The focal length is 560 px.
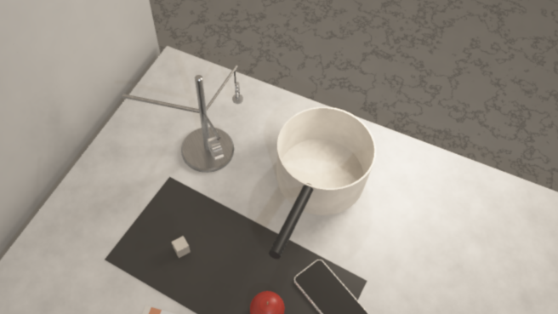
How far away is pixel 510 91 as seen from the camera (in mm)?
2347

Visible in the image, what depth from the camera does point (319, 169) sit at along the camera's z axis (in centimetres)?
121.7

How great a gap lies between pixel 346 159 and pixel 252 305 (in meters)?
0.402

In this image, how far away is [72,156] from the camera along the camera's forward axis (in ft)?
4.115

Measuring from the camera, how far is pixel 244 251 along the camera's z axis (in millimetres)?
1111

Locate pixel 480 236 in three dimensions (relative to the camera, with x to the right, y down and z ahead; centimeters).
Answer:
(41.8, 16.6, 114.8)

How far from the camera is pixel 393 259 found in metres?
1.115

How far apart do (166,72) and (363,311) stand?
2.393ft

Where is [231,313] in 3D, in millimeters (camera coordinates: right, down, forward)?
(-88, 294, 1043)

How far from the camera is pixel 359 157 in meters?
1.225

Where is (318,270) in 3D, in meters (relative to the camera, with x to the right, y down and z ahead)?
(0.078, 0.222, 1.086)

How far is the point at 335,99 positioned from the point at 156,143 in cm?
118.0

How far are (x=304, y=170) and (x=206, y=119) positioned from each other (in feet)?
0.834

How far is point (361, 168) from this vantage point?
48.13 inches

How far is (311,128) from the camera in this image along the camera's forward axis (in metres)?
1.223

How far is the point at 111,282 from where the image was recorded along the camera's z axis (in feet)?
3.504
